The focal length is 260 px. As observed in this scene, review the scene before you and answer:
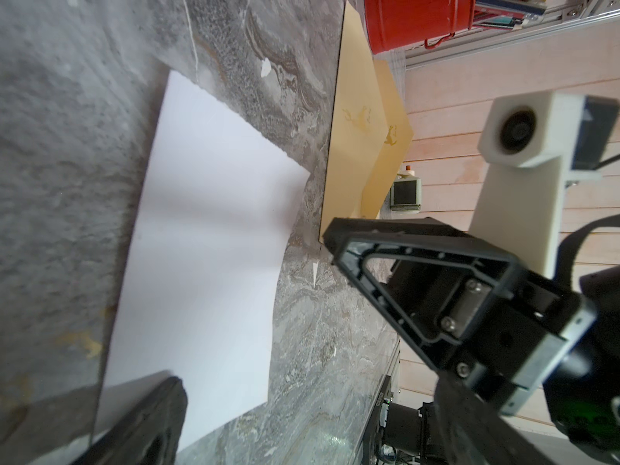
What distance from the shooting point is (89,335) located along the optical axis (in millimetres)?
71

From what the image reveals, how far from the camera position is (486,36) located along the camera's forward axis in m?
0.64

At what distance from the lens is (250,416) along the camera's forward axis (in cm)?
13.3

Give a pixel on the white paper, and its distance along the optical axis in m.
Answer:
(205, 261), 0.106 m

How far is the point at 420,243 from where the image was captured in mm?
118

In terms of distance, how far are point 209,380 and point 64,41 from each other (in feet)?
0.37

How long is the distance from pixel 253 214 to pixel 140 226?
5.7 centimetres

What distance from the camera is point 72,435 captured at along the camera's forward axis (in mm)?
67

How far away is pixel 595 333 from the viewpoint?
0.15m

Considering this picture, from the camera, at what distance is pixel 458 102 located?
2.257ft

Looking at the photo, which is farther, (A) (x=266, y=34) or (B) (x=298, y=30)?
(B) (x=298, y=30)

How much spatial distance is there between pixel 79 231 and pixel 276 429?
5.84 inches

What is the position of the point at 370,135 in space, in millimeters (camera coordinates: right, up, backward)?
(55, 82, -239)

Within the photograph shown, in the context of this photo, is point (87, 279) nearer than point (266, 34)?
Yes

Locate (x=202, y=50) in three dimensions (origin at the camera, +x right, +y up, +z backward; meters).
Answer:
(-0.042, 0.067, -0.103)

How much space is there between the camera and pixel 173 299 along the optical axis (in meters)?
0.09

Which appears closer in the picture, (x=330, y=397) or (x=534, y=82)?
(x=330, y=397)

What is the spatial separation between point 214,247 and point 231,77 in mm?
72
